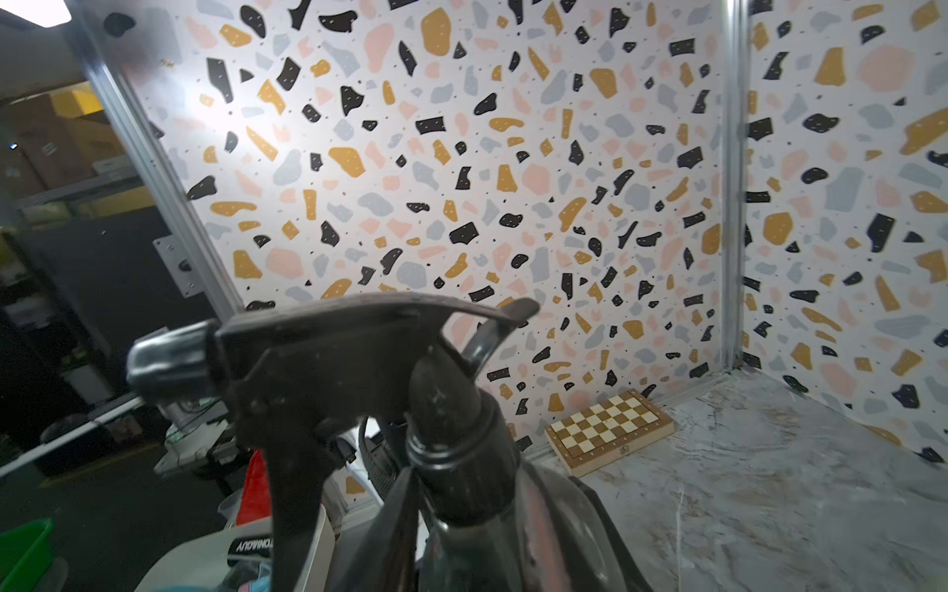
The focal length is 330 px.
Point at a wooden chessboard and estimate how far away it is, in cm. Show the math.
Position in the image: (604, 432)
Opposite edges: (557, 454), (657, 407)
Apparent span = √((657 − 557)² + (454 − 407)²) = 110 px
Real span ≈ 24.6 cm
Distance = focal length × real span ÷ apparent span = 330 × 24.6 ÷ 110 = 73.8 cm
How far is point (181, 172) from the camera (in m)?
0.53
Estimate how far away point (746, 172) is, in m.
0.69
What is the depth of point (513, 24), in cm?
58.3
